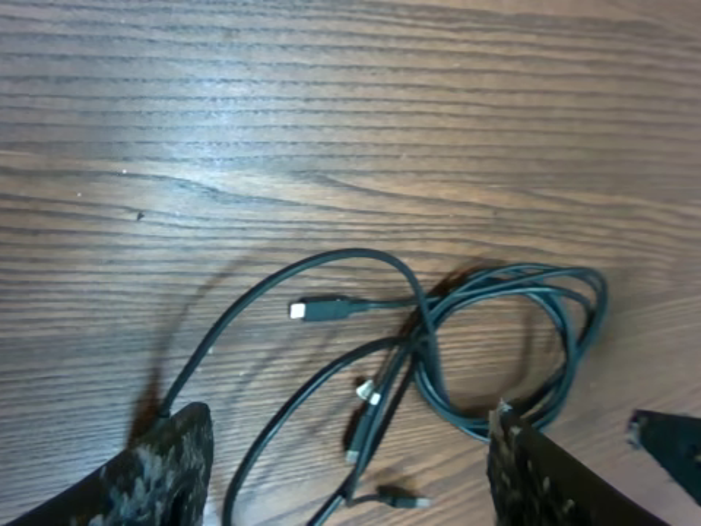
Compared with the spot at pixel (x=669, y=377), is the spot at pixel (x=142, y=149) closer to the camera? True or false?
true
Compared with the spot at pixel (x=124, y=287), is the spot at pixel (x=472, y=89) closer to the camera? True or false?
false
What is the Euclidean distance between the spot at pixel (x=523, y=154) and the spot at pixel (x=142, y=149)?
roughly 21.4 centimetres
distance camera the spot at pixel (x=523, y=154)
About 28.8 centimetres from the camera.
If I'm looking through this camera, how far away is the spot at pixel (x=422, y=352)?
About 26.2 centimetres from the camera.
